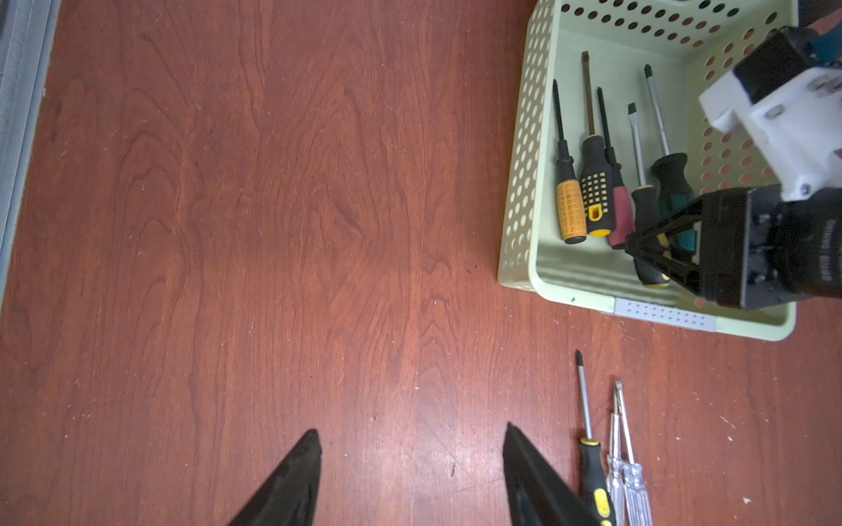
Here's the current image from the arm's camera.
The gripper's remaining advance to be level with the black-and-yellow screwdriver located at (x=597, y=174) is 0.229 metres.
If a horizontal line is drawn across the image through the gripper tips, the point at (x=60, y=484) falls below it.
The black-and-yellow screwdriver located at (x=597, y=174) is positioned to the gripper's right.
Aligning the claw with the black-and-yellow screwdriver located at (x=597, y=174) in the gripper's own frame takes 0.180 metres right and 0.038 metres up.
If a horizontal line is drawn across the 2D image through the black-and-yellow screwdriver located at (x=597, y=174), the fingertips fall below it.
